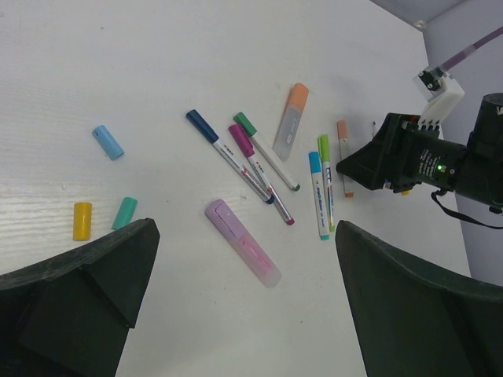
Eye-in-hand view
[request] Could you tell me whether the lilac highlighter near (218, 212) would fit into a gap 0.05 meters wide?
[reply] yes
[request] What is the depth value of the blue-capped pen near (192, 115) in m? No need to be exact. Reply in plain English.
[reply] In this image, the depth of the blue-capped pen near (192, 115) is roughly 0.32 meters.
[request] distance from camera to the lilac highlighter near (218, 212) in m? No need to be exact. Reply in plain English.
[reply] The estimated depth of the lilac highlighter near (218, 212) from the camera is 0.31 meters.
[request] What's the distance from my viewpoint to the orange-capped highlighter near (297, 100) in m? No need to be exact. Reply in plain English.
[reply] Relative to the camera, the orange-capped highlighter near (297, 100) sits at a depth of 0.41 meters.
